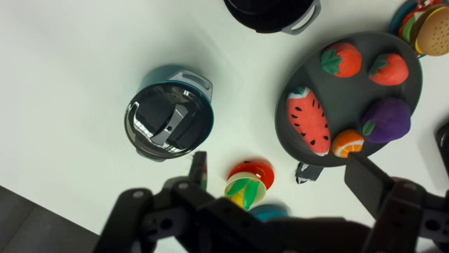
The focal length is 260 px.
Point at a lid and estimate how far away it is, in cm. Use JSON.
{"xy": [169, 116], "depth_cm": 34.5}
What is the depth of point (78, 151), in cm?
46.1
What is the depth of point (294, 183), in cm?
57.5
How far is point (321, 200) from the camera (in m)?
0.617
